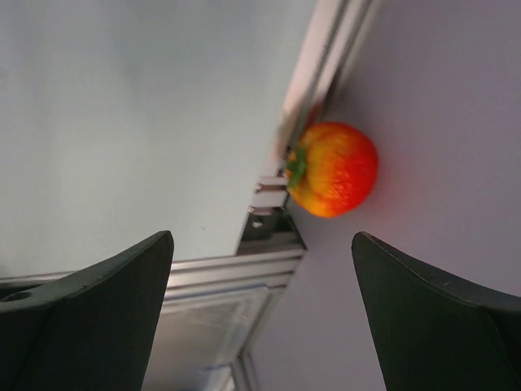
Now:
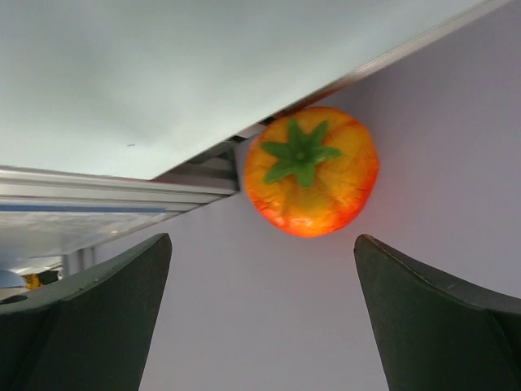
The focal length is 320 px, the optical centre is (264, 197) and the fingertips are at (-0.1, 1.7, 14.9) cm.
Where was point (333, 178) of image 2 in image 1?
[313, 180]
